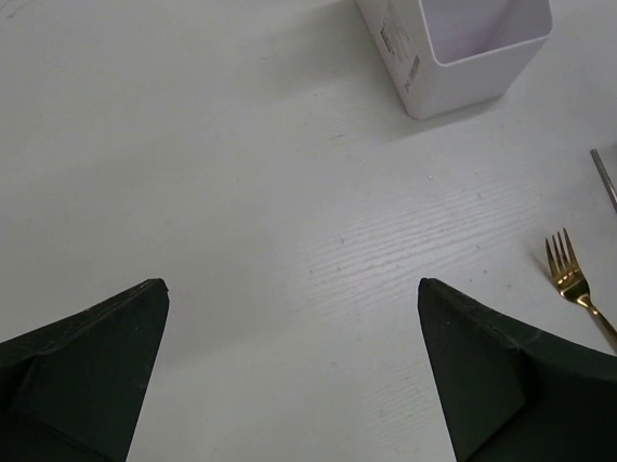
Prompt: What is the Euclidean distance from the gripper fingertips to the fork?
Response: 26.3 centimeters.

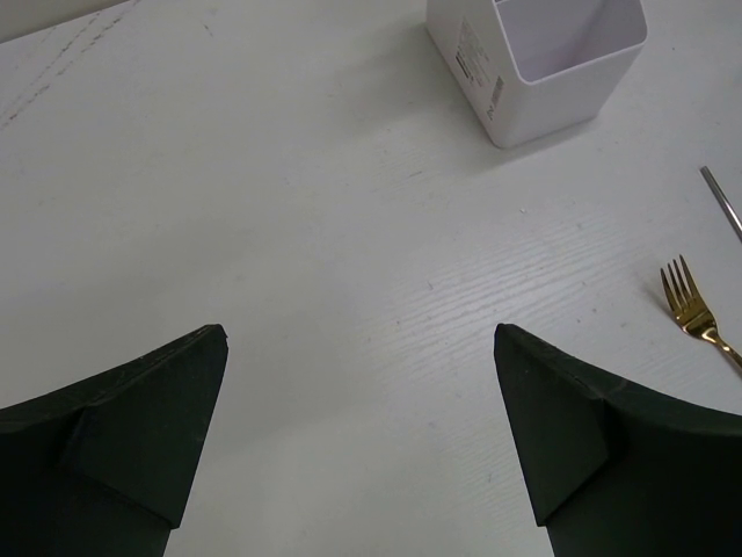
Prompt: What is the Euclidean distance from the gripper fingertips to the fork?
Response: 26.1 centimeters.

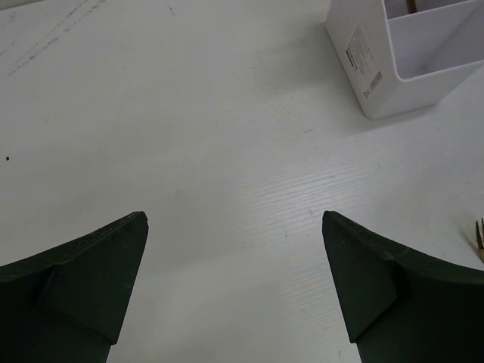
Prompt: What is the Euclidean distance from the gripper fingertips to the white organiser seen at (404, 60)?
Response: 27.1 centimeters.

